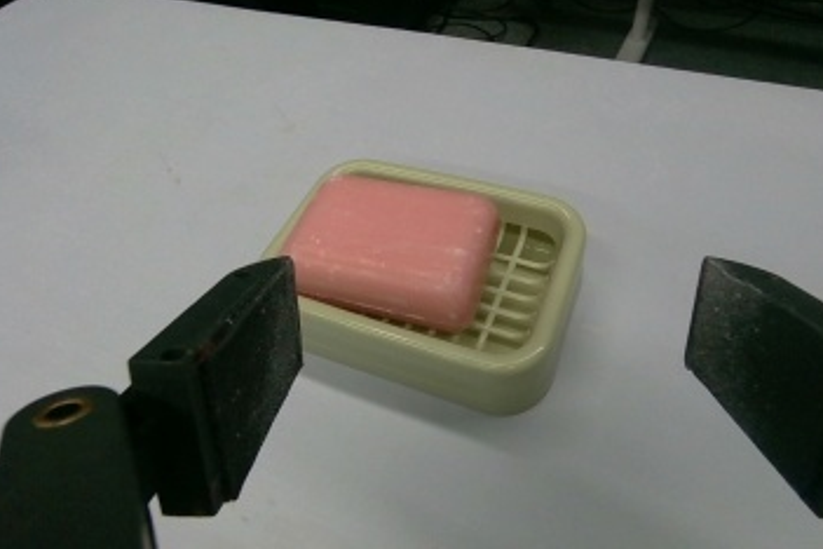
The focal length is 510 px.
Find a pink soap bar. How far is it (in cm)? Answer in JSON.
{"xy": [392, 240], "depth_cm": 18.9}
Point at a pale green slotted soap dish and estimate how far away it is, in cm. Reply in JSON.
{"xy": [484, 367], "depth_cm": 17.0}
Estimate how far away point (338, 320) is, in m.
0.19
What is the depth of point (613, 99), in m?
0.30
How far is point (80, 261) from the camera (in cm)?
26.1
